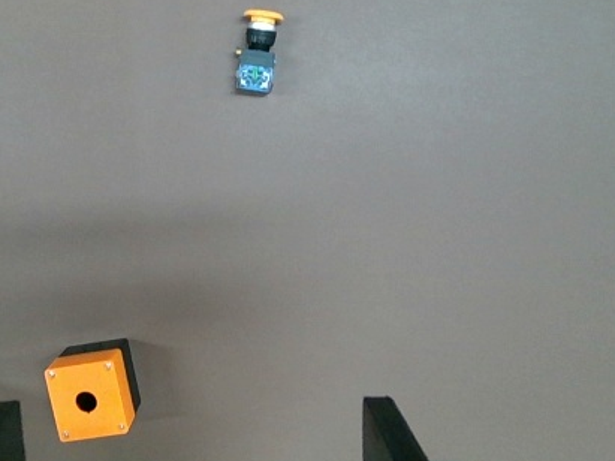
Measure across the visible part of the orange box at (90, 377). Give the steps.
Physical size ~ 9.8 cm
Edge pixels: (83, 344), (102, 436)
Apparent size = sqrt((102 - 83)**2 + (436 - 344)**2) = 94 px
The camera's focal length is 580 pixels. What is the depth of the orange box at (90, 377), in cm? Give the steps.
Distance from the camera = focal length * physical size / apparent size = 580 * 9.8 / 94 = 60.5 cm
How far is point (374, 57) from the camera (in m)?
0.576
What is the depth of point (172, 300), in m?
0.622
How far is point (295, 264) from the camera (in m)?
0.608
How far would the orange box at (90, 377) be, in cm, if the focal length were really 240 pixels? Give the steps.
Distance from the camera = focal length * physical size / apparent size = 240 * 9.8 / 94 = 25.0 cm
